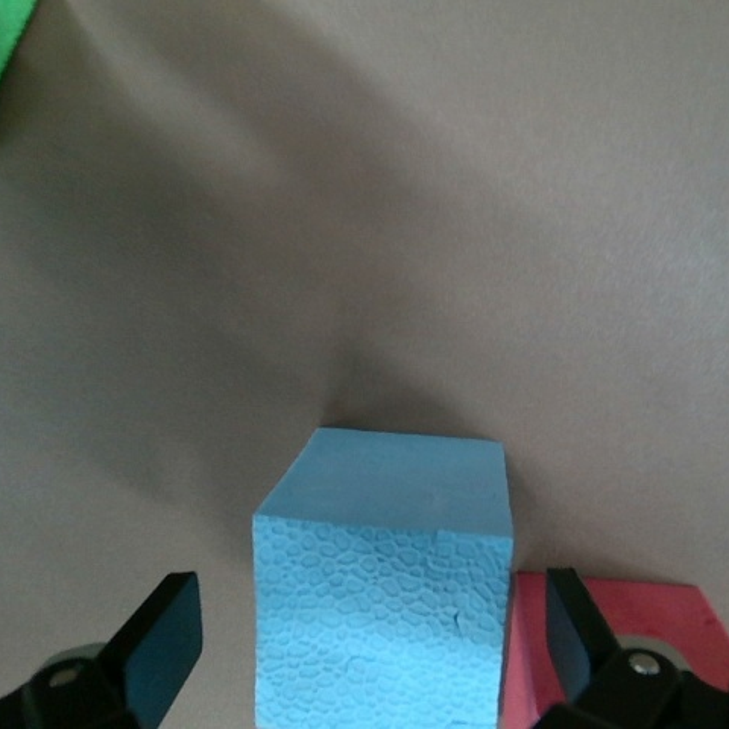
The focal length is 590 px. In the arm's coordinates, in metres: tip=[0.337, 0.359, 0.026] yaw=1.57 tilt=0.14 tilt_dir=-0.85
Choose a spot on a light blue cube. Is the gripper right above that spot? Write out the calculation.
Light blue cube: at (386, 583)
Spot straight below the gripper: (373, 580)
Offset right in the picture ≈ 0.010 m
Offset up in the picture ≈ 0.022 m
Picture right, in the arm's axes = (cos(yaw), sin(yaw)) = (cos(1.57), sin(1.57)) = (0.001, 1.000)
Picture up, in the arm's axes = (-sin(yaw), cos(yaw)) = (-1.000, 0.001)
Move = offset right × picture right + offset up × picture up = 0.010 × (0.001, 1.000) + 0.022 × (-1.000, 0.001) = (-0.022, 0.010) m
New position = tip + move = (0.337, 0.359) + (-0.022, 0.010) = (0.315, 0.369) m
Length of the move = √((-0.022)² + 0.010²) = 0.024 m
Lined up (within 0.02 m)? 0.024 ≥ 0.02, so no
